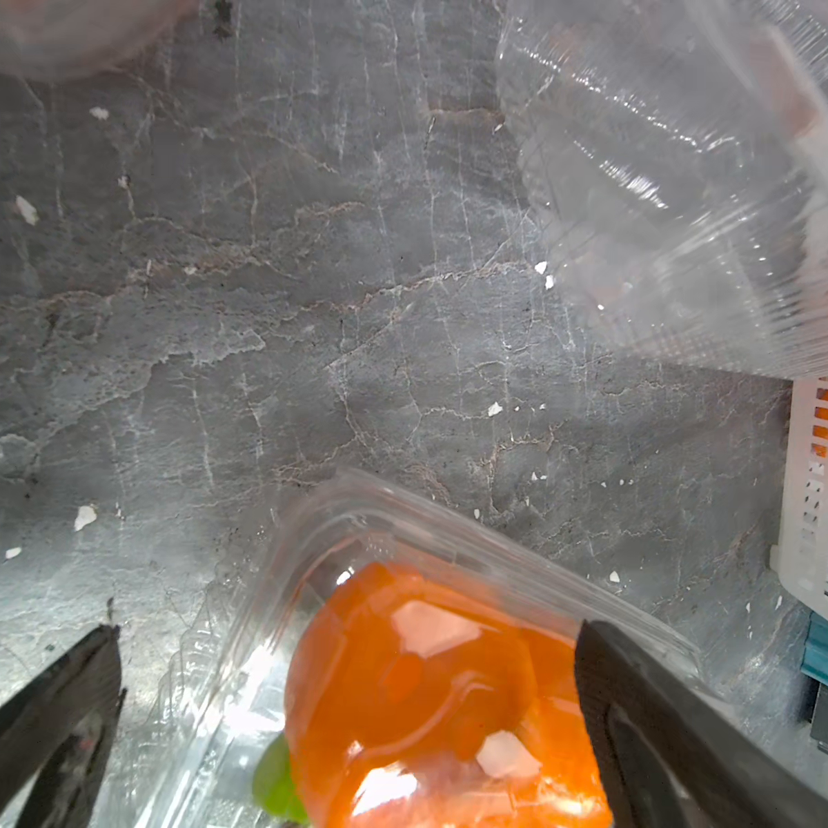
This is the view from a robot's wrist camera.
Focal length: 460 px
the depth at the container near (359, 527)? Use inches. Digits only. 6.1
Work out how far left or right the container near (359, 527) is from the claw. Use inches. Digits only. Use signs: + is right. 0.1
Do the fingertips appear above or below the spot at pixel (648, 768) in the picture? above
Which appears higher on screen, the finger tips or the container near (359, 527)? the container near (359, 527)
